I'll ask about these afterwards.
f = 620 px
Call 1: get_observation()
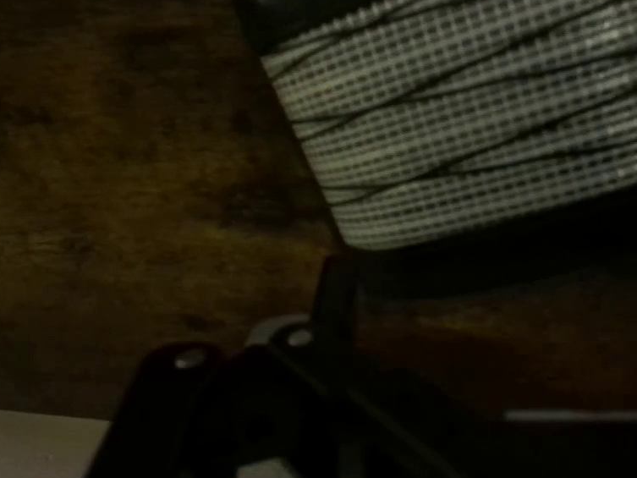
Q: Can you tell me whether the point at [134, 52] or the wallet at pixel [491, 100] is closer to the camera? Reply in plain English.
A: Between the point at [134, 52] and the wallet at pixel [491, 100], the lens is nearest to the wallet at pixel [491, 100].
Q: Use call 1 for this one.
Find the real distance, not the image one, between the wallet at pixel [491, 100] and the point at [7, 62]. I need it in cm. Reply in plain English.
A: As the crow flies, the wallet at pixel [491, 100] to the point at [7, 62] is 16.4 cm.
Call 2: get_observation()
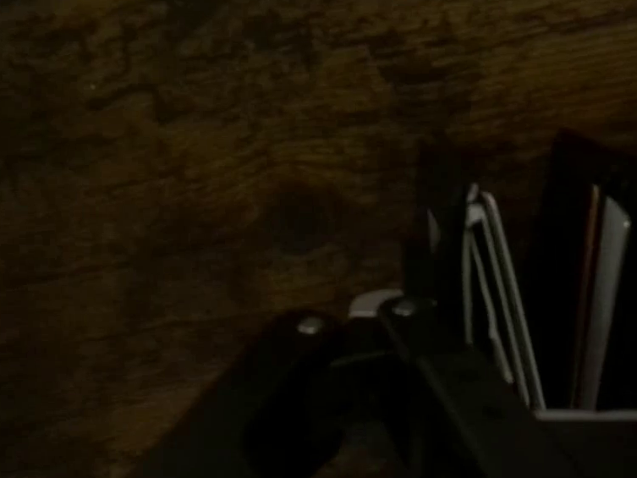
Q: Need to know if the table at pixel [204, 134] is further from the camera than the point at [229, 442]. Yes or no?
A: Yes
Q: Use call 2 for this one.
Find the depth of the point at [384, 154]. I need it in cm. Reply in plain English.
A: The camera depth at the point at [384, 154] is 21.0 cm.
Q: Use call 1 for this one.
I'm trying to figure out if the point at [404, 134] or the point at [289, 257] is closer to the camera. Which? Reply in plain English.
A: Comparing the point at [404, 134] and the point at [289, 257], the smaller distance from the camera belongs to the point at [404, 134].
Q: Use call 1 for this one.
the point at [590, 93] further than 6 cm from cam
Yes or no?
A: Yes
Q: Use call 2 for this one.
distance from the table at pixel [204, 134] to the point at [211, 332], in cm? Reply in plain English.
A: The direct distance between the table at pixel [204, 134] and the point at [211, 332] works out to 7.5 cm.
